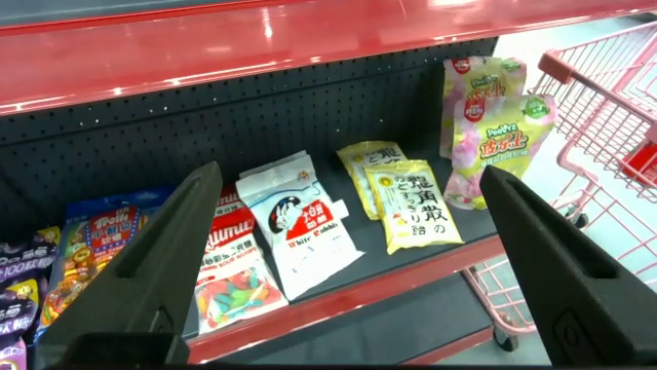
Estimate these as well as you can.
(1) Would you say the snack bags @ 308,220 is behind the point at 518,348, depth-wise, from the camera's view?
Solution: No
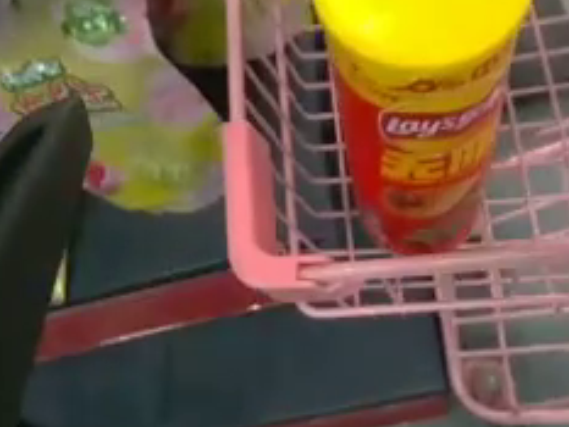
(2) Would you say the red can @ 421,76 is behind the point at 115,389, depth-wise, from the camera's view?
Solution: No
